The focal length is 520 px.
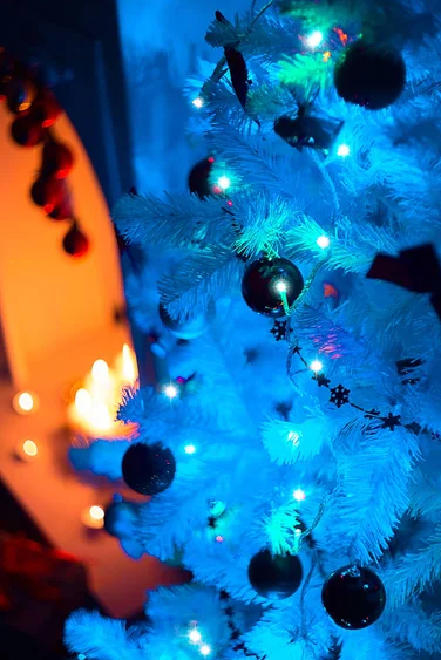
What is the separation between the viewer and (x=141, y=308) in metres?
1.29

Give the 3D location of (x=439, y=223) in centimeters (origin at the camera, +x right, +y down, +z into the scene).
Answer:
(29, -14, 68)

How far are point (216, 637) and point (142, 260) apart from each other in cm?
88

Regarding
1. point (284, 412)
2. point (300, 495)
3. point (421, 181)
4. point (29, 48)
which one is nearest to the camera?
point (421, 181)

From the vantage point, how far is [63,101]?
1502 mm

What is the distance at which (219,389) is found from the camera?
1.11 metres

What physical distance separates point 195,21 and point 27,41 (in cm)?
48

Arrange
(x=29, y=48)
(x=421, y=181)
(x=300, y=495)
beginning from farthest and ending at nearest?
(x=29, y=48) > (x=300, y=495) > (x=421, y=181)

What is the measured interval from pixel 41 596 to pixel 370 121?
1479mm

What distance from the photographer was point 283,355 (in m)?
1.11

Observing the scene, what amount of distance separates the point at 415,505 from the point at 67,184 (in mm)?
1263

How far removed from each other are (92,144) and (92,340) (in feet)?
1.91

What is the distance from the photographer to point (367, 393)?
29.6 inches

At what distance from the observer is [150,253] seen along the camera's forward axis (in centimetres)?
132

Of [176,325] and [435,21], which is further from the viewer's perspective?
[176,325]

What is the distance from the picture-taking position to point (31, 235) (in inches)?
60.1

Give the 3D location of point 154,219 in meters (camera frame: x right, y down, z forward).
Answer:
(-0.10, -0.16, 0.77)

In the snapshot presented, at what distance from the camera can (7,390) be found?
62.2 inches

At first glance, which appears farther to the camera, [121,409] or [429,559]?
[121,409]

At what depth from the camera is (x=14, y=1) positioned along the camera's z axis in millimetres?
1445

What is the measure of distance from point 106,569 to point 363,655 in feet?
3.20

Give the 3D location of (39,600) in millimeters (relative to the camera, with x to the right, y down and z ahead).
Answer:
(-515, 771, 1475)

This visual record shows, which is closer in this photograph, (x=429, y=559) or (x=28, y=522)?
(x=429, y=559)
